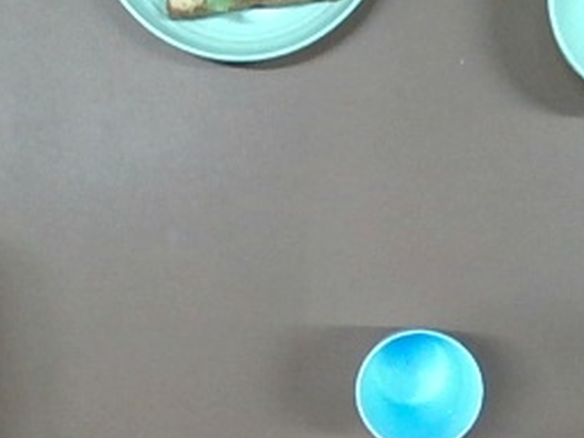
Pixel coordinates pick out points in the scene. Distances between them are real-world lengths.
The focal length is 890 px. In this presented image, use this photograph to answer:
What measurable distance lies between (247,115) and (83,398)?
234 mm

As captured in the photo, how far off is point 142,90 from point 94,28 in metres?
0.052

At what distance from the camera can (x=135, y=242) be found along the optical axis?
627 millimetres

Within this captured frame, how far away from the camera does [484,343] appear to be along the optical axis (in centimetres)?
61.2

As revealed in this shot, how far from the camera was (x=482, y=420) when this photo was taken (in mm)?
613

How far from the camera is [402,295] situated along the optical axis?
616 mm

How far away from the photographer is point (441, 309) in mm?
614

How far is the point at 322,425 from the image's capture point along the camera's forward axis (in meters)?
0.621

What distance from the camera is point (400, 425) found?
57.1 centimetres

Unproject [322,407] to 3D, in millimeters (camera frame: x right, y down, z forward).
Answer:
(22, 134, 621)

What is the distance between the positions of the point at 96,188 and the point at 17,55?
10.5 centimetres

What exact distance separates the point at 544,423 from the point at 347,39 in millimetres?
297

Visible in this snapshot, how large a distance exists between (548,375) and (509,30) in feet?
0.769

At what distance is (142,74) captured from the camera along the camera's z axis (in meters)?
0.624

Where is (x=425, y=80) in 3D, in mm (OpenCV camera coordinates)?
(89, -90, 612)

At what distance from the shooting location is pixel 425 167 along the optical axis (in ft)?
2.011

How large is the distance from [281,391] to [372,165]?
0.558 feet

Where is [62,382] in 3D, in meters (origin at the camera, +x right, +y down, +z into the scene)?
(-0.167, 0.119, 0.633)
